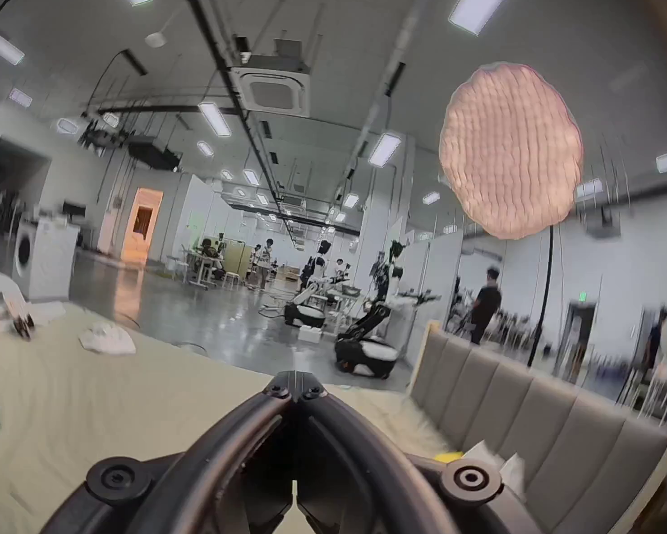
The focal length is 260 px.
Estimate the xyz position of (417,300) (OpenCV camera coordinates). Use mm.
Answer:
(912, 354, 2671)

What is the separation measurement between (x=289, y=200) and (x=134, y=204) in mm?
5016

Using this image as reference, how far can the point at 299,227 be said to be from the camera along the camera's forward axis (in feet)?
26.30

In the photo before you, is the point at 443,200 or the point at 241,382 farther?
the point at 443,200

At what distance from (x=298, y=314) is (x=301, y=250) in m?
4.02

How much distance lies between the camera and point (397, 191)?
646.5 cm

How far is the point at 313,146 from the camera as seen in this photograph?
7.48m

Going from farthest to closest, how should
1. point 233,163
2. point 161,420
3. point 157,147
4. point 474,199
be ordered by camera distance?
1. point 233,163
2. point 157,147
3. point 474,199
4. point 161,420

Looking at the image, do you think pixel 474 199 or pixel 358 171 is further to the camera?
pixel 358 171

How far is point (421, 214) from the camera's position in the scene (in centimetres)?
811.4

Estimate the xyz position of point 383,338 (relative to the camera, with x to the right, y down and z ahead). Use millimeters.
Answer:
(938, 1295, 4566)

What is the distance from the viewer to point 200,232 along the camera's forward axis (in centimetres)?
705.7

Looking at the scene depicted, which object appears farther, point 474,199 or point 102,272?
point 102,272

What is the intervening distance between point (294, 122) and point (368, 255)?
4.28 m

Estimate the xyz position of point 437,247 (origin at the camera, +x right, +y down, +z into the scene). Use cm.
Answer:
(141.2, -25.1, 330.1)

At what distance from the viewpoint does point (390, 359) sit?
8.759 feet

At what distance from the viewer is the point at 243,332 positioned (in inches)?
126.00

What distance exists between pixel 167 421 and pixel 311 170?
8.69 metres

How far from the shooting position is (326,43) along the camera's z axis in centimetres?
370.5

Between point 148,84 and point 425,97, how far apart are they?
719.0 centimetres

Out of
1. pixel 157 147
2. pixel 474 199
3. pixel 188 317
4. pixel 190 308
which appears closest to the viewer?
pixel 474 199

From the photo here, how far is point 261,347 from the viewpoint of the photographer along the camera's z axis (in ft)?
9.20

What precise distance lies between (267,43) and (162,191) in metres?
5.10
